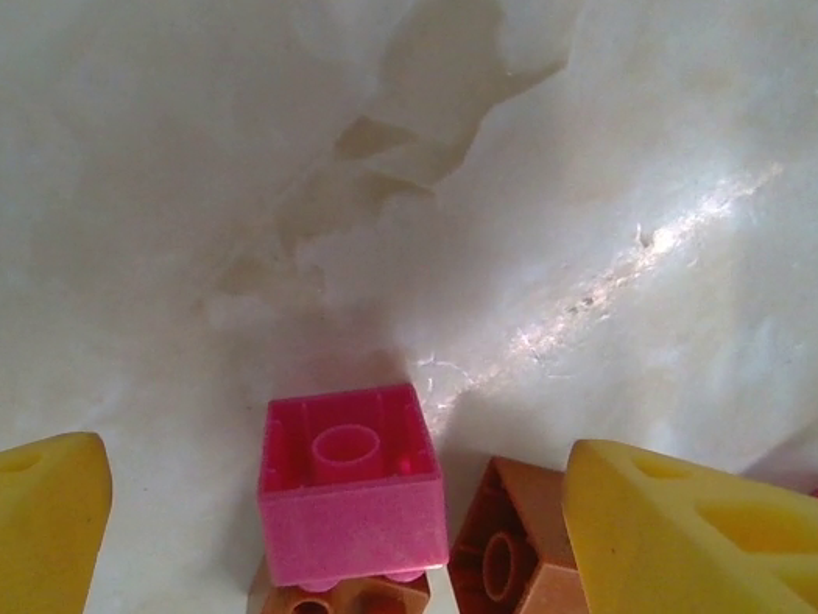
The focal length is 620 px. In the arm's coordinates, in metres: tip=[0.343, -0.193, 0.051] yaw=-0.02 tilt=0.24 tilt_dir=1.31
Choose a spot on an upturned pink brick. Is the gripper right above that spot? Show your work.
Upturned pink brick: pixel (349, 482)
Going straight down, the gripper lands at: (327, 367)
Gap right in the picture ≈ 0.003 m
Gap up in the picture ≈ -0.008 m
Picture right, in the arm's axes = (cos(yaw), sin(yaw)) = (cos(-0.02), sin(-0.02)) = (1.000, -0.020)
Picture up, in the arm's axes = (-sin(yaw), cos(yaw)) = (0.020, 1.000)
Move = gap right × picture right + gap up × picture up = 0.003 × (1.000, -0.020) + (-0.008) × (0.020, 1.000) = (0.003, -0.008) m
Target = tip + move = (0.343, -0.193) + (0.003, -0.008) = (0.346, -0.201) m
Length of the move = √(0.003² + (-0.008)²) = 0.009 m
Lined up (within 0.02 m)? 0.009 < 0.02, so yes
